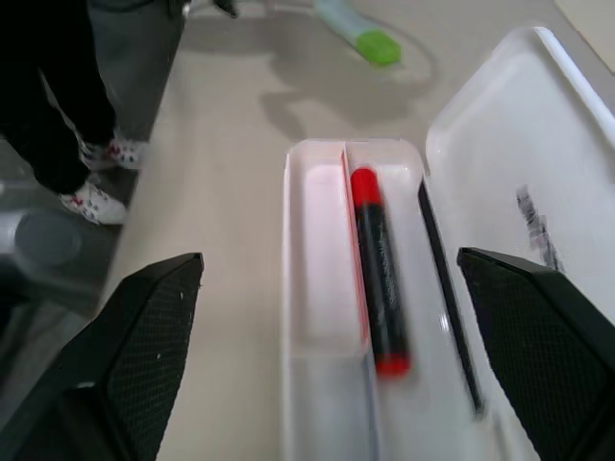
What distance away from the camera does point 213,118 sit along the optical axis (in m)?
0.290

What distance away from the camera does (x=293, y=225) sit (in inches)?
9.33

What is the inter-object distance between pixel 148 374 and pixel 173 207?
19.2 cm

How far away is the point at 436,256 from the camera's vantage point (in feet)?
0.703

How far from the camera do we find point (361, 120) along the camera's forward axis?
293mm

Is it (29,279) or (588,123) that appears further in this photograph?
(29,279)

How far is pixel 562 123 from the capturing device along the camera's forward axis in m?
0.159

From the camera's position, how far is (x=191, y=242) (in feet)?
0.761

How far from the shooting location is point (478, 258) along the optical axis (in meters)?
0.095

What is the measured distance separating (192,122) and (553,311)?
273 millimetres

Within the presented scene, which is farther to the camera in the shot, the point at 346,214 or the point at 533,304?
the point at 346,214

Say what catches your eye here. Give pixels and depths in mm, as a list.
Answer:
- lime-green cap (377,46): 328 mm

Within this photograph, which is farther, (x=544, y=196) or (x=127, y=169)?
(x=127, y=169)

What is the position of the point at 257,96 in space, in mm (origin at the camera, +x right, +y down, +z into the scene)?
(-37, -107, 303)

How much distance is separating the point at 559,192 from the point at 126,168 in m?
1.160

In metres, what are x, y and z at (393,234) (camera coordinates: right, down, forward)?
(0.055, 0.003, 0.230)

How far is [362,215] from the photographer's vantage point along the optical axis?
0.731ft

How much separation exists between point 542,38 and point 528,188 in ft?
0.245
